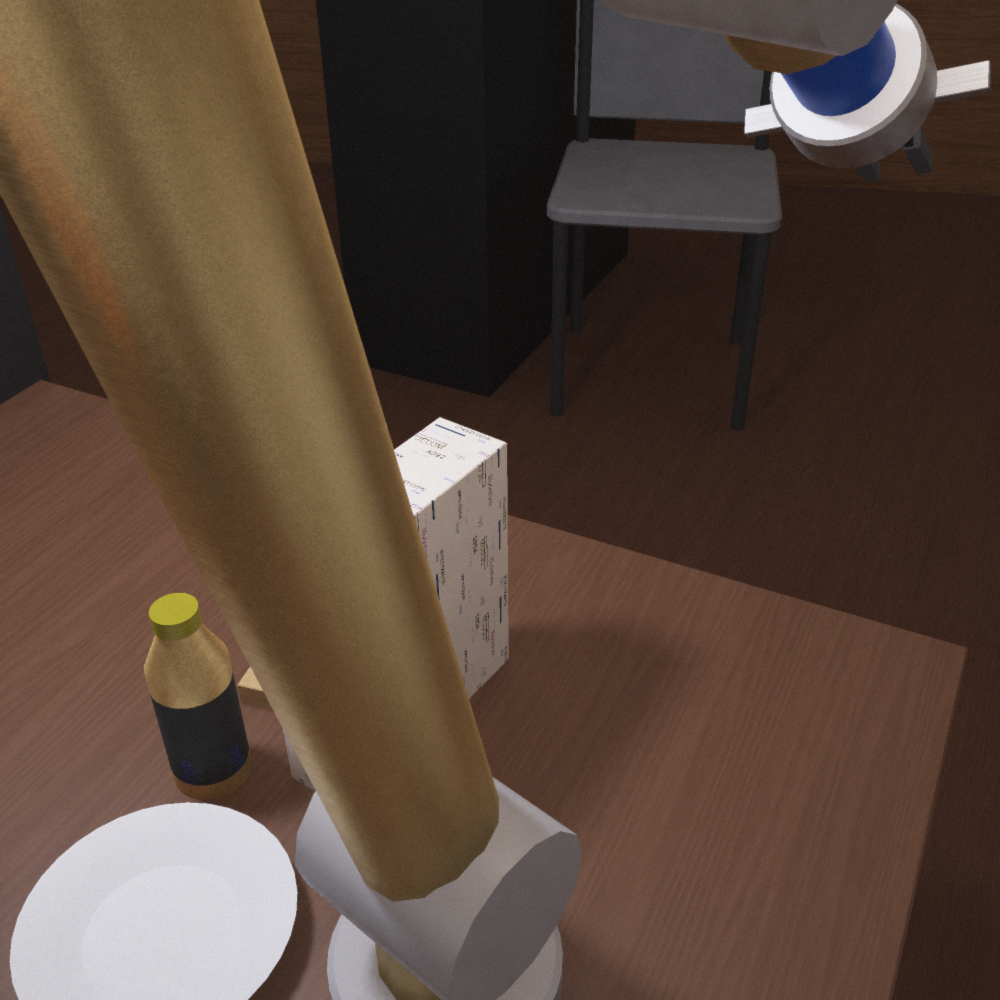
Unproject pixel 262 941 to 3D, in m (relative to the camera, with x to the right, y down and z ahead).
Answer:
(-0.141, 0.261, 0.654)

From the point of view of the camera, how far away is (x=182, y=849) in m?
0.71

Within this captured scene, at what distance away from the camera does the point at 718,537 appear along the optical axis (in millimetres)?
2013

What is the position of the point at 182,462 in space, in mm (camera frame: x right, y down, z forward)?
(-92, -11, 321)

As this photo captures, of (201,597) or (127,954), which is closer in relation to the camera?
(127,954)

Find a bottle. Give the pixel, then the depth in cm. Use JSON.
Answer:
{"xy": [195, 701], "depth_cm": 70.0}

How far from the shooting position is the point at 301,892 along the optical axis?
696 millimetres

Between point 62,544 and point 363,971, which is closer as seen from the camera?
point 363,971

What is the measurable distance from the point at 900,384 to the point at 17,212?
2403mm

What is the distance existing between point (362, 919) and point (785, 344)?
7.402 feet

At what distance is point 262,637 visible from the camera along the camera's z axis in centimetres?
38.1

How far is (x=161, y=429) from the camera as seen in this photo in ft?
1.02

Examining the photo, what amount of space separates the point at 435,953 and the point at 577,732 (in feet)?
0.99

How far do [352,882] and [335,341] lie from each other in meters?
0.33

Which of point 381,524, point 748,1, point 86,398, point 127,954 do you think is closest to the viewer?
point 381,524

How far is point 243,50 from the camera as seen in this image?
260 mm

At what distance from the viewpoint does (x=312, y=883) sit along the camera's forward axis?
576 millimetres

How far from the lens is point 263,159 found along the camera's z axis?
0.28 meters
